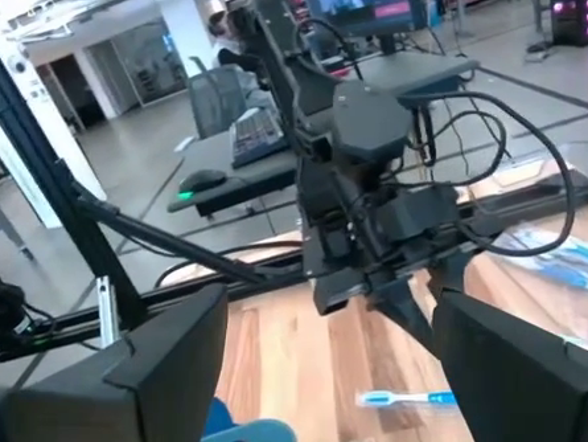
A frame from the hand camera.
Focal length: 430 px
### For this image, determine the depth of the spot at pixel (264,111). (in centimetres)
It's 141.8 centimetres away.

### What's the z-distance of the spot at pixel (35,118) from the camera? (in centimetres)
Somewhere near 57.6 centimetres.

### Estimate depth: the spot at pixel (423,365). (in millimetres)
I'd say 466 millimetres.

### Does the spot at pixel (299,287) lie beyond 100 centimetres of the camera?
no

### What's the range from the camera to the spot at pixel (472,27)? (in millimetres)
Somewhere near 5505 millimetres.

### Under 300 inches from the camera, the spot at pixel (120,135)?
yes

